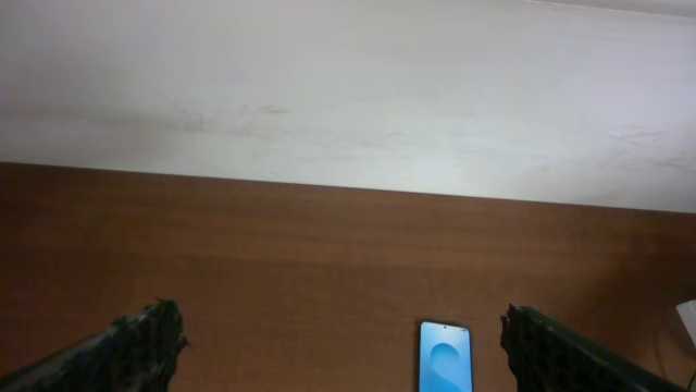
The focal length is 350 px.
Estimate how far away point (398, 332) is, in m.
0.519
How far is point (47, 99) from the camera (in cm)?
48.9
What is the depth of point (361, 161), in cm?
59.7
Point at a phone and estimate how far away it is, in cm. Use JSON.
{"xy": [446, 375], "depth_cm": 48.5}
